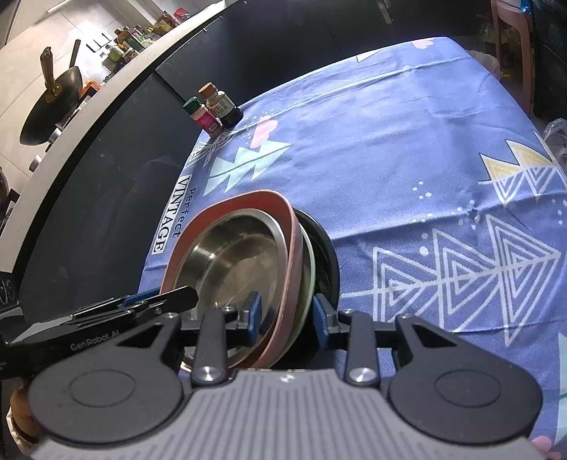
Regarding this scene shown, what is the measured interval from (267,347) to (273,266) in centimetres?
6.4

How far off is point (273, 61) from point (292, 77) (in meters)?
0.155

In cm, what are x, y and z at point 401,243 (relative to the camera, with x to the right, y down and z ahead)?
(9.8, 0.7, 20.8)

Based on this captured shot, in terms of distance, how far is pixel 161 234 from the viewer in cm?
42.8

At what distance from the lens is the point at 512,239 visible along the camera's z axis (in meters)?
0.152

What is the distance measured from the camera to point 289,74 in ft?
4.422

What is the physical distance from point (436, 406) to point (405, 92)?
365 mm

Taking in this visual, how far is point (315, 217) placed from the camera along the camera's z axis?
0.273 m

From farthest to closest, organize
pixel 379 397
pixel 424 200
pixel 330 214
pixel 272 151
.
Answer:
pixel 272 151 → pixel 330 214 → pixel 424 200 → pixel 379 397

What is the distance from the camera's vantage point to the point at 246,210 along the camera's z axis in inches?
7.13

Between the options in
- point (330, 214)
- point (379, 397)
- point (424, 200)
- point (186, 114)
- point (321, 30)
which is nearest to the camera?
point (379, 397)

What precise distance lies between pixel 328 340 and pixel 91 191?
572 mm

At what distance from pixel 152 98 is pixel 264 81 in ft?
2.485

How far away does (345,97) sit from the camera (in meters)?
0.353

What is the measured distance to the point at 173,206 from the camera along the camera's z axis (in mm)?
455

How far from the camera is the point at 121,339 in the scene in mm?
67

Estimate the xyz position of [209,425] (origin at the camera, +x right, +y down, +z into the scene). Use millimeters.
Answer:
(-15, 37, 40)

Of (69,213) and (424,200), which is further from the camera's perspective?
(69,213)

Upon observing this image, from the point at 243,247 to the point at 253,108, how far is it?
40.6 centimetres

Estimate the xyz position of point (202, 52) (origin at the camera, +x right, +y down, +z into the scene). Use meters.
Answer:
(-0.314, -0.691, 0.782)

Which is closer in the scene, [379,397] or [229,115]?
[379,397]

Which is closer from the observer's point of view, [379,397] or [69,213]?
[379,397]

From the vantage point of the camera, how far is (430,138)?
241 mm
